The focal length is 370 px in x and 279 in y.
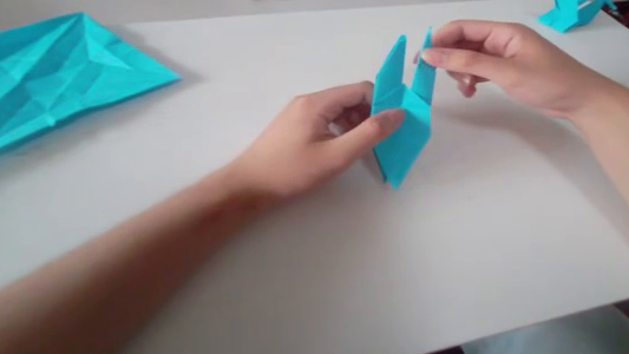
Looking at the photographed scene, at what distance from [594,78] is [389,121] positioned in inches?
5.75

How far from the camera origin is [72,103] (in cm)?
36.9

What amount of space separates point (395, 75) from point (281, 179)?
0.12 metres

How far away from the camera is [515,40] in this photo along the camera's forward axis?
212 mm

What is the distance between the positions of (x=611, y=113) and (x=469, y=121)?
124mm

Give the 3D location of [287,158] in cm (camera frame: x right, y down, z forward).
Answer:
(-1.7, -1.6, 25.1)

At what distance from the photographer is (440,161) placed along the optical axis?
0.991ft

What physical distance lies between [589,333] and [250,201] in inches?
16.80

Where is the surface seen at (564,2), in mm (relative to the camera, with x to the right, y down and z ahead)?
(297, -264, 341)

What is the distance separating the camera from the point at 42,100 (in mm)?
377

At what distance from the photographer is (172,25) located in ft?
1.42

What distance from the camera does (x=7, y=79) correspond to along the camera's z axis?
1.298 feet

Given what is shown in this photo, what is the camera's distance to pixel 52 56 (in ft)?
1.34

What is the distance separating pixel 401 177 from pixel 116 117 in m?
0.26

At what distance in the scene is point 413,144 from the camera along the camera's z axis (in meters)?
0.26

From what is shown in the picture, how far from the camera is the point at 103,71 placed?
0.39 m

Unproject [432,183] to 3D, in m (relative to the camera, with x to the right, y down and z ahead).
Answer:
(0.094, 0.009, 0.295)

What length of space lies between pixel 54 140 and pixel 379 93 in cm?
27.9
